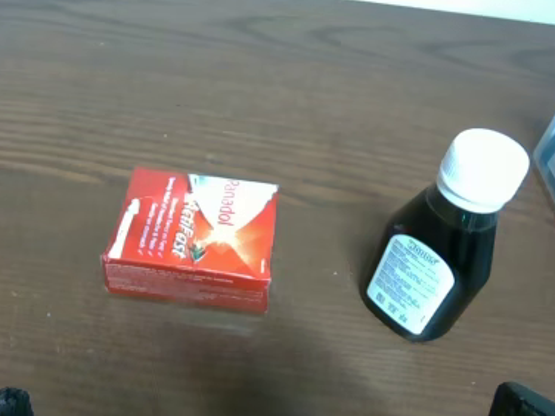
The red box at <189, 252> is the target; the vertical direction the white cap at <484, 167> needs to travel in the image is down.
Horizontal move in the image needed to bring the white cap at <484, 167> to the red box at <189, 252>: left.
